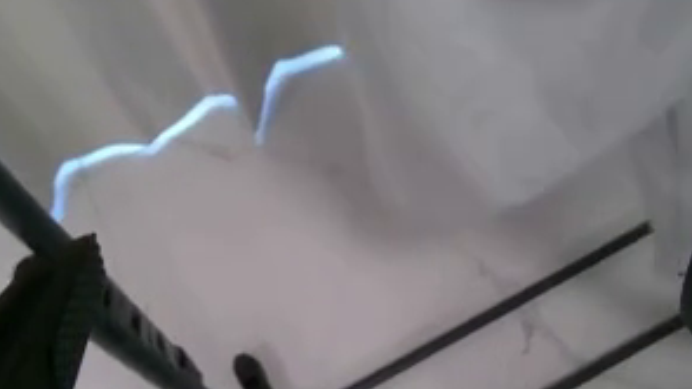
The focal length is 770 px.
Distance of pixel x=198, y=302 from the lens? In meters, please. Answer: around 1.19 meters
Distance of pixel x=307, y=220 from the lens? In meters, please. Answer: around 1.24 meters
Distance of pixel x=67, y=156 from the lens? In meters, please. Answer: around 1.33 meters
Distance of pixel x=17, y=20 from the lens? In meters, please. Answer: around 1.06 meters
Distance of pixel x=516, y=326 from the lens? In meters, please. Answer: around 1.11 meters
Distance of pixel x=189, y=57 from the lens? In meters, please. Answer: around 1.26 meters
